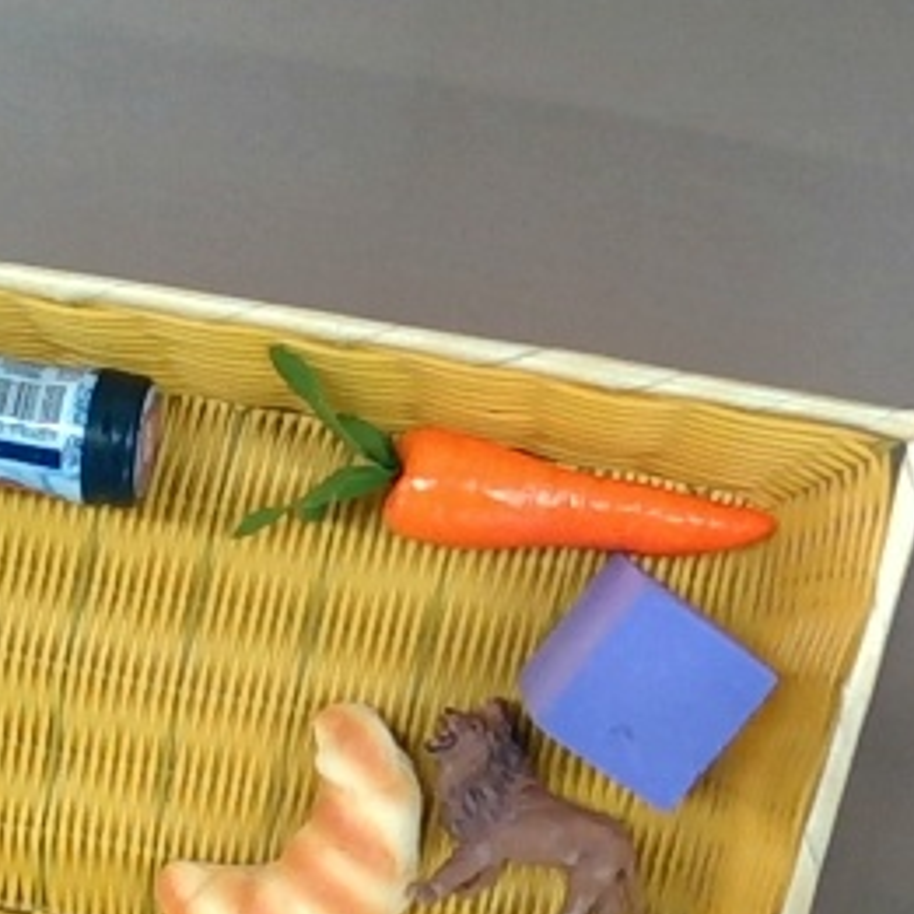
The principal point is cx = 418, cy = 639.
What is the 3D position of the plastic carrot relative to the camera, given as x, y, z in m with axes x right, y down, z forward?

(0.015, -0.052, 0.478)

